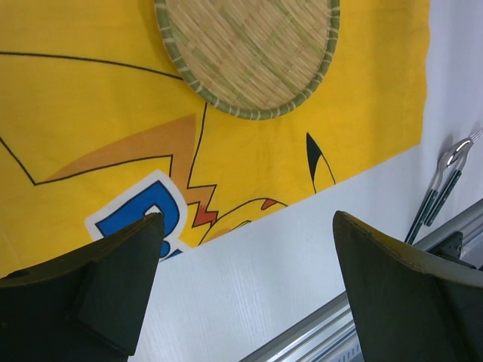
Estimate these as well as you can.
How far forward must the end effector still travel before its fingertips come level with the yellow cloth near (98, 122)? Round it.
about 0.09 m
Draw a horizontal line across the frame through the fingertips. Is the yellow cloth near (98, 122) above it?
yes
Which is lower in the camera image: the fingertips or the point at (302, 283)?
the point at (302, 283)
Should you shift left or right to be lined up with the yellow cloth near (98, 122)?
left
